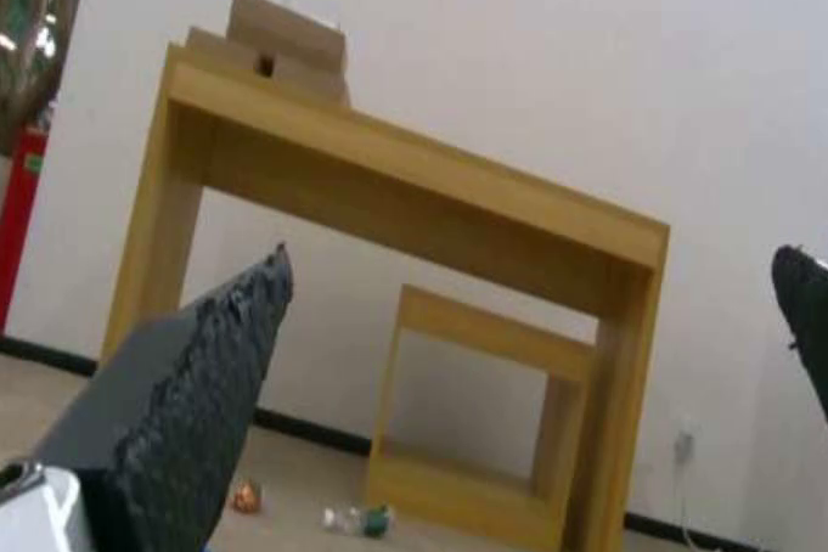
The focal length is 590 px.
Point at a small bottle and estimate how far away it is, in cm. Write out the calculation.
Position in the image: (347, 520)
Endpoints: (322, 521), (392, 521)
Size in pixels = 392 - 322 = 70 px
Physical size: about 15.9 cm
Depth = focal length * physical size / size in pixels = 590 * 15.9 / 70 = 134.0 cm
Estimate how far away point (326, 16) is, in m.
2.030
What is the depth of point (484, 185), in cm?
152.7
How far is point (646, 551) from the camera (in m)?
1.986
